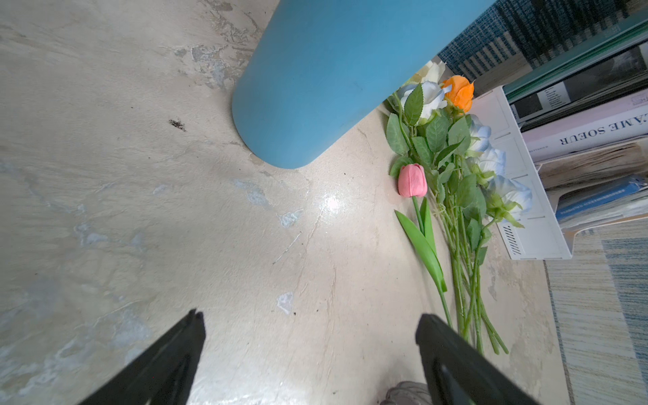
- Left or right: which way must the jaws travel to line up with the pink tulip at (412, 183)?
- Right.
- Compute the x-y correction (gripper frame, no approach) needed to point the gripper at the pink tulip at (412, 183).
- 12.9 cm right, 3.0 cm down.
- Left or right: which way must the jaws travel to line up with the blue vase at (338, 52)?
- Right.
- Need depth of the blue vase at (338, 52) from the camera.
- Around 11.5 cm.
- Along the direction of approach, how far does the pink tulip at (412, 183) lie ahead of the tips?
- Around 20.8 cm.
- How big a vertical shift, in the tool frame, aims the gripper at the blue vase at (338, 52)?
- 9.7 cm up.
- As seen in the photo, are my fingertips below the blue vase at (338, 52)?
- Yes.
